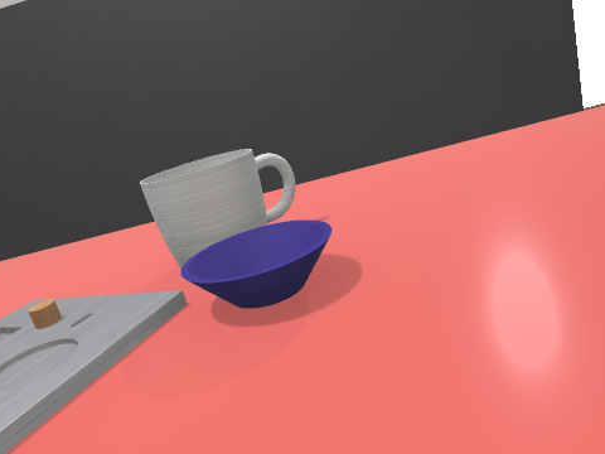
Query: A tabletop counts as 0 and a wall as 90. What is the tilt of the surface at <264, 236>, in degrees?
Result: 50°
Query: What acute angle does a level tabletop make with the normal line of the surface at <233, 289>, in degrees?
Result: 40°
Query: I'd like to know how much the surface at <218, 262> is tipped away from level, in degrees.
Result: 50°
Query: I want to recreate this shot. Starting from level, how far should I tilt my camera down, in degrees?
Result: 16°
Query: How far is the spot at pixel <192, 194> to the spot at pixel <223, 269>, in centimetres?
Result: 6 cm
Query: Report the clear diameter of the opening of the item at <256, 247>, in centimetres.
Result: 8 cm
